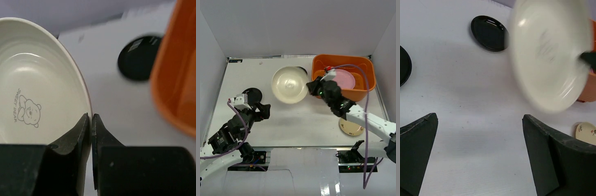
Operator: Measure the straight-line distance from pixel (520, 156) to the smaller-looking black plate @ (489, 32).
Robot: The real-world distance between pixel (520, 156) and the smaller-looking black plate @ (489, 32) is approximately 40.9cm.
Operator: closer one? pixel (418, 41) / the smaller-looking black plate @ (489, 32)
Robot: Looking at pixel (418, 41) and the smaller-looking black plate @ (489, 32), what sits nearer the lens is pixel (418, 41).
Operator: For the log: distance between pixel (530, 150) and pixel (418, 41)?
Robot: Going straight from pixel (530, 150) to pixel (418, 41) covers 42.8cm.
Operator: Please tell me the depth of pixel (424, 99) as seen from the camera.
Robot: The estimated depth of pixel (424, 99) from the camera is 36.7cm.
